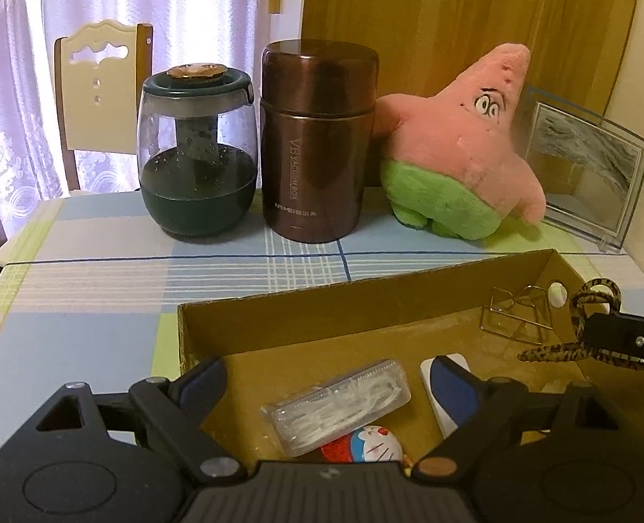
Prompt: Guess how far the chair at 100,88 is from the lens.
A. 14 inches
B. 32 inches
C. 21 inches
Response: B

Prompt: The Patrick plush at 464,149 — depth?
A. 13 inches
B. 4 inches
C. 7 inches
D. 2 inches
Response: A

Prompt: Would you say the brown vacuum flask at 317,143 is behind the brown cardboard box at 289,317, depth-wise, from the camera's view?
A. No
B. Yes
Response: B

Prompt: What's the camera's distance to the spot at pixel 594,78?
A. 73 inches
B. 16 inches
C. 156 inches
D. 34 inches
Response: B

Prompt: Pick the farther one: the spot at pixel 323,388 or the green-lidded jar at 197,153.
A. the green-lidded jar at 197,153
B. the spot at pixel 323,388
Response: A

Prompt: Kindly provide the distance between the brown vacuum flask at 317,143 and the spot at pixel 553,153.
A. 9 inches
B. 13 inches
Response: B

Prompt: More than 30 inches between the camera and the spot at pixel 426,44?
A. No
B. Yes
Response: A

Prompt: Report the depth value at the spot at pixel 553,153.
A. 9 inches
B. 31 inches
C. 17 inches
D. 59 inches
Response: C

